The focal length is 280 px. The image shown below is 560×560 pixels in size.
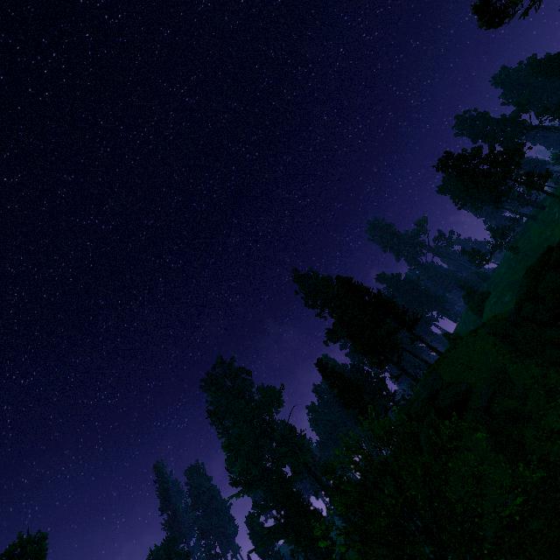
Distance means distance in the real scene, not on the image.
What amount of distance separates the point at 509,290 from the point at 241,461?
71.8 meters

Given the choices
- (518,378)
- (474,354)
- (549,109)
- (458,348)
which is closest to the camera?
(518,378)

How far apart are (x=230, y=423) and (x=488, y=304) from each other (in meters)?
67.9

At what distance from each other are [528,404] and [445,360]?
8576mm

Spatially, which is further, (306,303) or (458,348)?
(306,303)

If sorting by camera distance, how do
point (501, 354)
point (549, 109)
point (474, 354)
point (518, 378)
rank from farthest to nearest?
point (549, 109) > point (474, 354) > point (501, 354) > point (518, 378)

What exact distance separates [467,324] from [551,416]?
6659 centimetres

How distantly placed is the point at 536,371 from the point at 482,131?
285 ft

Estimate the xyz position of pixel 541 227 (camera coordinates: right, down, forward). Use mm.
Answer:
(55415, -11046, 59406)

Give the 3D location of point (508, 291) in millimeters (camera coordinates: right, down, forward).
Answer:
(46401, 2395, 56781)

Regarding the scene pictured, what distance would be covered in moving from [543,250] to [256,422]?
74.1 metres

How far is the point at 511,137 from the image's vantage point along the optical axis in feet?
247

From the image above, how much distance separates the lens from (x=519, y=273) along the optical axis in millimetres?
58281

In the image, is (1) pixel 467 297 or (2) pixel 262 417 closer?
(2) pixel 262 417

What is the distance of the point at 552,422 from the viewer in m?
17.5

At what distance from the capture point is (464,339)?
27500 mm

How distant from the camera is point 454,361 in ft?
86.4

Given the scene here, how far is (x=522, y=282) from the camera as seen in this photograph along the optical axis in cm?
2289

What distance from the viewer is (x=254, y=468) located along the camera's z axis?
2874 inches

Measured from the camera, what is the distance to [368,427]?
42.9ft

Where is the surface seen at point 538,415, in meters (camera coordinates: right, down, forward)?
(16.88, 8.83, 18.28)

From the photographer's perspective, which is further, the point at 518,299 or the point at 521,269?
the point at 521,269

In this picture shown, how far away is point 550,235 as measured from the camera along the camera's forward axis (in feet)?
176
